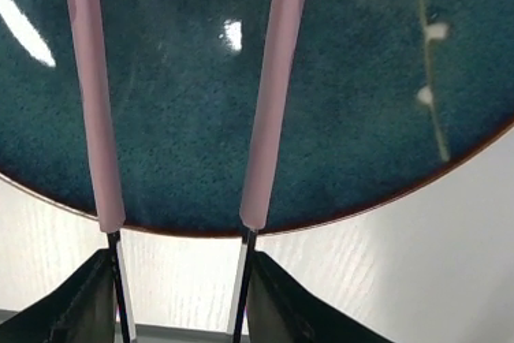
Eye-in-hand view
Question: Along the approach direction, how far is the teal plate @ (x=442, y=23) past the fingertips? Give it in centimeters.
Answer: 5.6 cm.

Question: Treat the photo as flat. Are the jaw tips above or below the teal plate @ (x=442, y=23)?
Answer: Below.

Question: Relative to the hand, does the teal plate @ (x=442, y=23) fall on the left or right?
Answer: Right.

